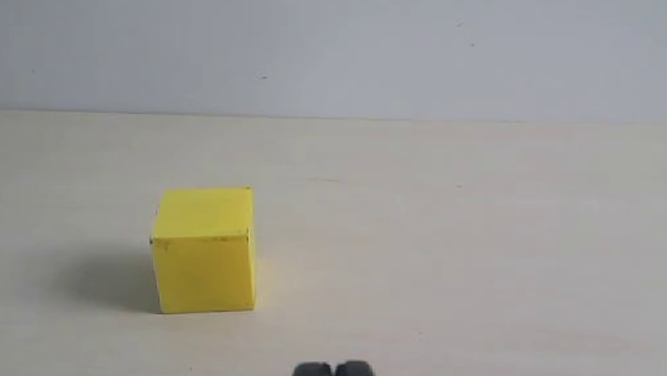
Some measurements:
1. Estimate the camera's range to the yellow cube.
(A) 0.37 metres
(B) 0.53 metres
A
2. Let's figure out how wide the yellow cube is.
(A) 0.25 metres
(B) 0.06 metres
(C) 0.03 metres
(D) 0.12 metres
B
